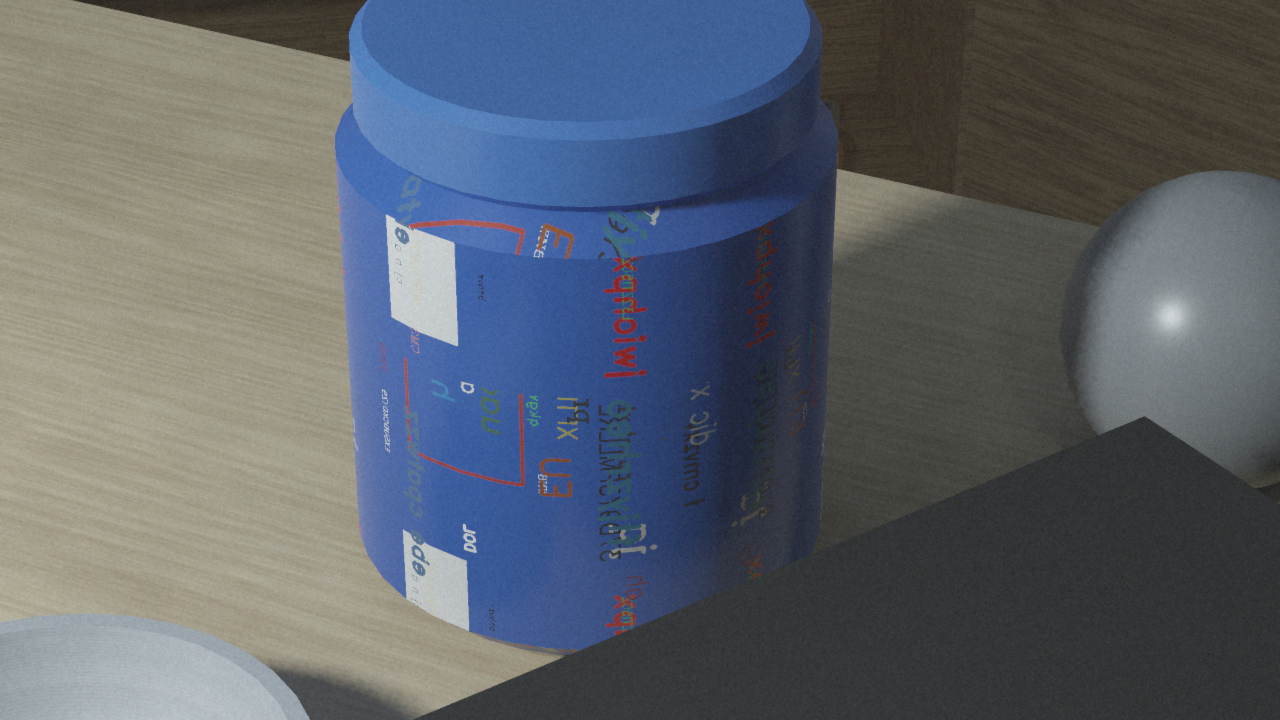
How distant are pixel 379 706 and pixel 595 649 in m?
0.063

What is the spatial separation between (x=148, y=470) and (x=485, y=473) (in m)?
0.095

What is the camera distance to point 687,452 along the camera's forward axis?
0.422m

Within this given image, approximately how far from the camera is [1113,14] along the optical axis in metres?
2.069

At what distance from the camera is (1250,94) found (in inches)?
79.06

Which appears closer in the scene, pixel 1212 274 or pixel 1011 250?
pixel 1212 274

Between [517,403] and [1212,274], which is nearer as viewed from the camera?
[517,403]

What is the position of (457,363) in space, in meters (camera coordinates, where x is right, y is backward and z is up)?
(-0.028, -0.415, -0.001)

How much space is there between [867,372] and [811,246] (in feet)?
0.336

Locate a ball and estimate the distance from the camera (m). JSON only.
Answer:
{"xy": [1184, 319], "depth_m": 0.454}

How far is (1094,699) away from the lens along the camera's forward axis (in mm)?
377

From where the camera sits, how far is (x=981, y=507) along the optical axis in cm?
41.6

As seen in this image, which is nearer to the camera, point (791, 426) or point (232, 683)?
point (232, 683)

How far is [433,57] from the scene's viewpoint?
1.351 ft

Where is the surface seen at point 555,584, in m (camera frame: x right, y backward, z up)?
(-0.014, -0.432, -0.036)

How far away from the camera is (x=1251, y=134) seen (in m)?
2.021

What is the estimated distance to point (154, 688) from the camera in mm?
416

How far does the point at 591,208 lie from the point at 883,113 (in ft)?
6.738
